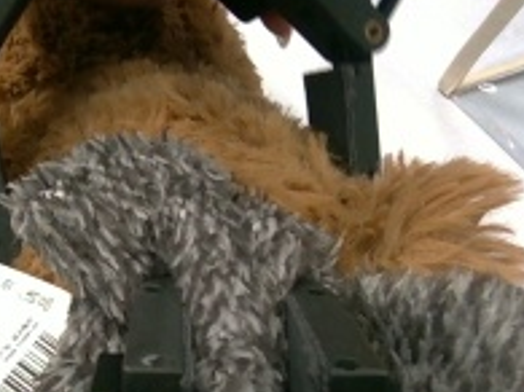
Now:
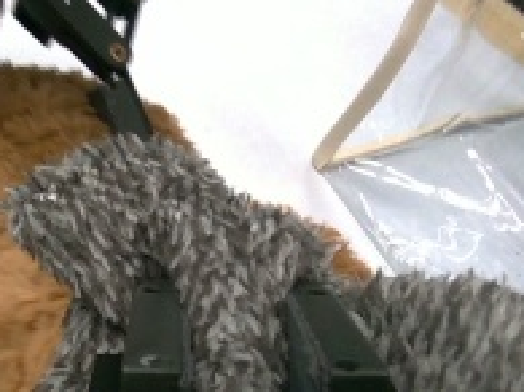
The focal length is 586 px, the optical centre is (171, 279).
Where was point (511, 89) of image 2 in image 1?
out of view
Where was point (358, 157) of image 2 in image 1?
[491, 78]
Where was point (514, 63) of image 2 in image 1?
out of view
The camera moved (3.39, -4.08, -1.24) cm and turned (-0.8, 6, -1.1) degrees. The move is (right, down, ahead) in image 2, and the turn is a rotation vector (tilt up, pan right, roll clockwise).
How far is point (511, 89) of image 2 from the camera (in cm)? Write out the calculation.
Match in image 1: out of view, so can't triangulate
Estimated depth ≈ 41.3 cm
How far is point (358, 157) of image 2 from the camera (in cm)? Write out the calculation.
Match in image 1: (491, 78)
Lens distortion: small
With the camera's turn undone = (491, 78) rotated by (0.8, -6, 1.1) degrees = (420, 84)
Shift in y = 84 - 157 = -73 px
Pixels from centre = 84 - 279 = -195 px
Depth = (focal length * move down - pixels from centre * move ahead) / shift = (586 * (-4.08) - (-195) * (-1.24)) / (-73) = (-2390.88 - 241.8) / (-73) = -2632.68 / (-73) = 36.1 cm
